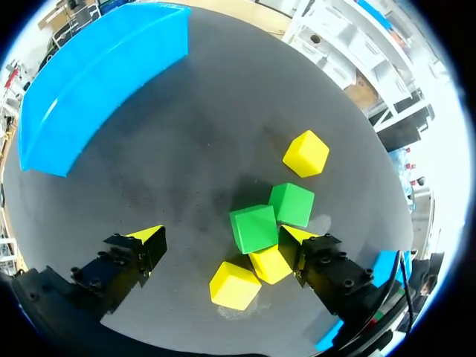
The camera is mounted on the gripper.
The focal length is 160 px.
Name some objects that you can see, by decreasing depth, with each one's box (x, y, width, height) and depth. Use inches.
1. yellow cube: [283, 130, 46, 48]; 4.7 in
2. green cube: [269, 183, 46, 44]; 4.3 in
3. green cube: [229, 205, 49, 49]; 4.0 in
4. yellow cube: [248, 245, 44, 39]; 3.9 in
5. yellow cube: [210, 262, 51, 49]; 3.6 in
6. yellow cube: [282, 225, 38, 20]; 3.3 in

